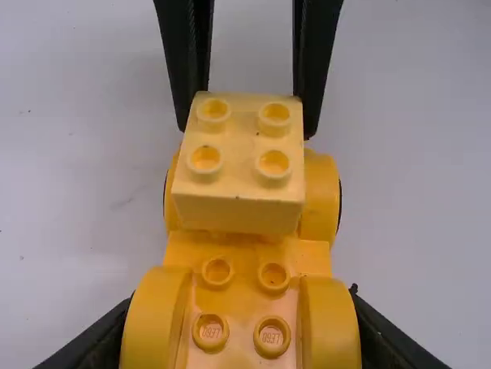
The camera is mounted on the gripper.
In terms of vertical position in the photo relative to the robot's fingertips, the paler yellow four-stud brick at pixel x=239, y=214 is further up.
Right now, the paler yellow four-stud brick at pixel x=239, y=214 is 0.03 meters from the gripper tips.
